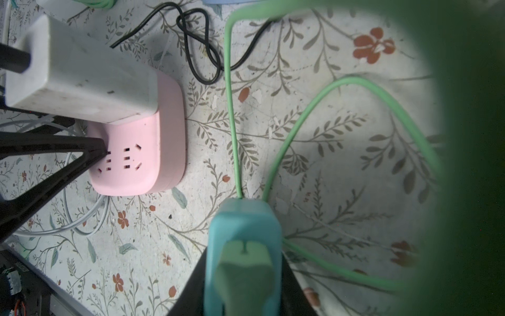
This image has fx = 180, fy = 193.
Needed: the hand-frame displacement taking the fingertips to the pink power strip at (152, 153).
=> Approximately 6.4 centimeters to the left, 3.1 centimeters up and 5.4 centimeters forward.
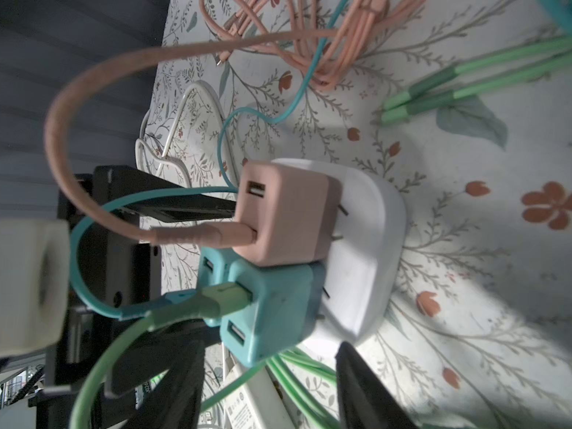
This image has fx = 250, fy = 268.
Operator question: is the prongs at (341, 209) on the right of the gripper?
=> Yes.
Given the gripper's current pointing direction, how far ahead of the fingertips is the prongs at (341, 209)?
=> Looks like 5.0 centimeters.
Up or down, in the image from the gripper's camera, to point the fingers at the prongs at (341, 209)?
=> In the picture, up.
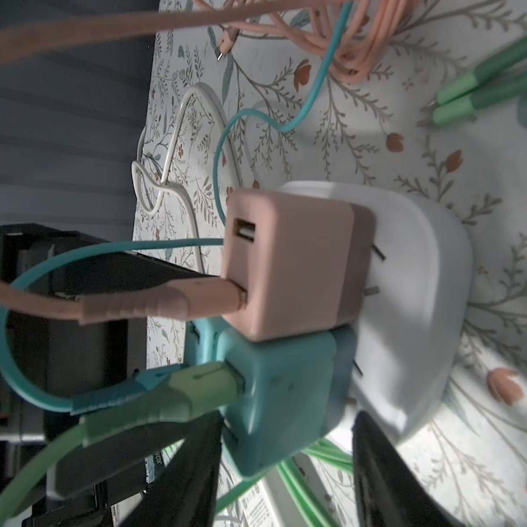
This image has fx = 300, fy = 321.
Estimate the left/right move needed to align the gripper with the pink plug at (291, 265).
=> It's 0.2 centimeters to the right.
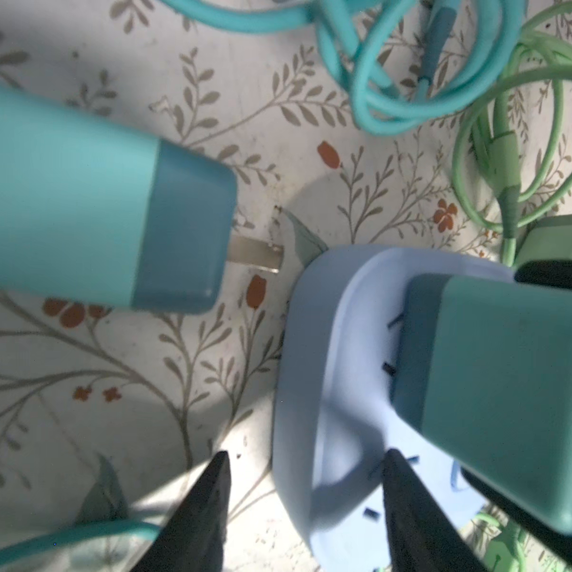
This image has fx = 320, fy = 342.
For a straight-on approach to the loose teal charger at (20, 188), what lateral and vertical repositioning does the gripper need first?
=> You'd go 3.7 centimeters to the left and 7.9 centimeters up.
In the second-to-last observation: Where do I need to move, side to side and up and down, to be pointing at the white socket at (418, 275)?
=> Translate 4.3 centimeters to the right and 4.1 centimeters up.
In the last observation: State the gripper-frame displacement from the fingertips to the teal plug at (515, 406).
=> That's 4.2 centimeters to the right, 4.0 centimeters up and 1.6 centimeters back.
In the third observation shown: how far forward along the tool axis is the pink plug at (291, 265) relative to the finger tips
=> Roughly 1.3 centimeters ahead of the tips.
